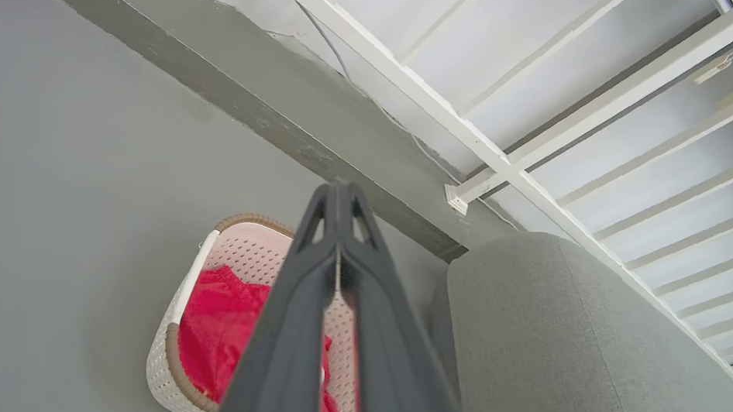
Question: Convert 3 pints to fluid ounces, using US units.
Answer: 48 US fluid ounces

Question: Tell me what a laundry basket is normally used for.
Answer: It is used for holding and carrying clothes and other washing.

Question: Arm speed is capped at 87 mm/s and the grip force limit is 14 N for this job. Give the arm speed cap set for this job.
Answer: 87 mm/s

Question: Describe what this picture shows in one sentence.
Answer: A dark gripper reaches over a light perforated basket holding red fabric, on a grey floor beside a grey upholstered piece of furniture and a white metal frame.

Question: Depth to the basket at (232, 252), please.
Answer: The camera is 50.1 centimetres from the basket at (232, 252).

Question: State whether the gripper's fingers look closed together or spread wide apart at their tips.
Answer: The fingertips look closed together.

